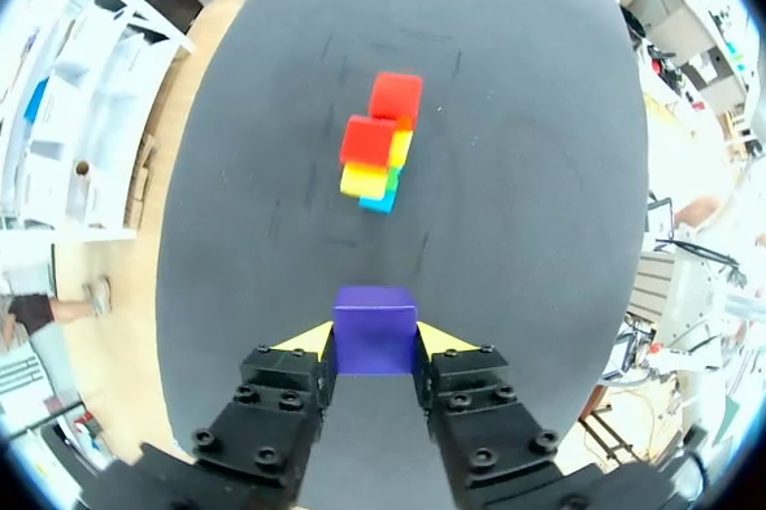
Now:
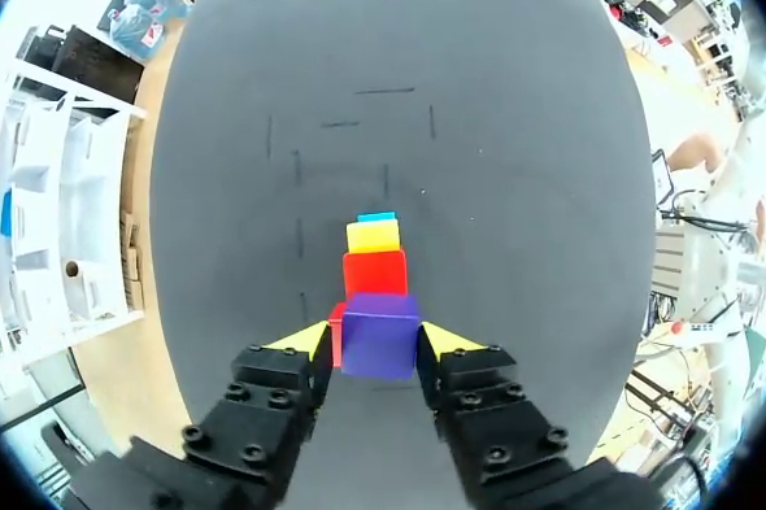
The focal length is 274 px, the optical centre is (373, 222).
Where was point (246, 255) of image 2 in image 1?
[274, 127]
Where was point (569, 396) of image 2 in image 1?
[541, 368]
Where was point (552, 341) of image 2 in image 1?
[534, 289]
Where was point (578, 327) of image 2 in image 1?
[561, 285]
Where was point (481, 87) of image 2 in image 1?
[503, 53]
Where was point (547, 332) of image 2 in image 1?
[530, 276]
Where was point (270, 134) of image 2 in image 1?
[327, 44]
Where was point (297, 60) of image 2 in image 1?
[363, 1]
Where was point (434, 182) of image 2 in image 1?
[450, 104]
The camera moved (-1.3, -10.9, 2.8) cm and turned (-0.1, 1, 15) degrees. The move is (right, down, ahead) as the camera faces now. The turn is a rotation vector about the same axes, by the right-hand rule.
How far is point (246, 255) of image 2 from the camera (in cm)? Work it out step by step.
Same point in image 1: (274, 127)
Lens distortion: too large to triangulate
Depth ≈ 25.8 cm
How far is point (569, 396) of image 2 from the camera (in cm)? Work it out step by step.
Same point in image 1: (541, 368)
Lens distortion: too large to triangulate
Depth ≈ 23.8 cm
